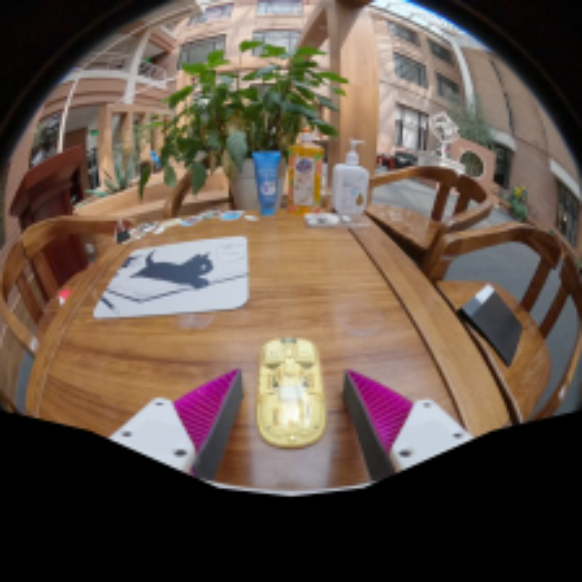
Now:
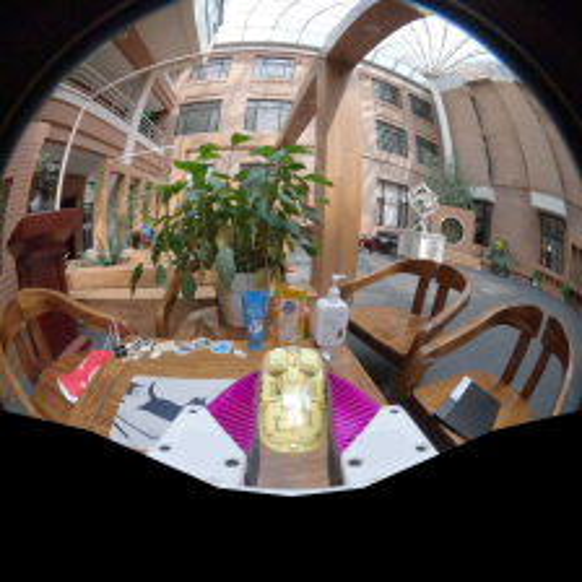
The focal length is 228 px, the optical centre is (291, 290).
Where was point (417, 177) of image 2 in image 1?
[437, 108]
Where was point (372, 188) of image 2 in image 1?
[391, 111]
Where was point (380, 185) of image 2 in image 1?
[399, 109]
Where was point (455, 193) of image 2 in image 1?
[476, 131]
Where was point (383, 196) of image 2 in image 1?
[401, 119]
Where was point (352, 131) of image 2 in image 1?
[366, 49]
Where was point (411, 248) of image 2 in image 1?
hidden
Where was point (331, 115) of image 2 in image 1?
[343, 35]
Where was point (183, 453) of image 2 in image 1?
on the gripper
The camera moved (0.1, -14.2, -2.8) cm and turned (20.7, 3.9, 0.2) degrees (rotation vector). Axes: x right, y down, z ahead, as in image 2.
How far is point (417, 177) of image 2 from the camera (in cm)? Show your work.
Same point in image 1: (437, 108)
Lens distortion: too large to triangulate
Estimated depth ~ 686.1 cm
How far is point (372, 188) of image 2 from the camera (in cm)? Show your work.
Same point in image 1: (391, 111)
Lens distortion: too large to triangulate
Estimated depth ~ 682.7 cm
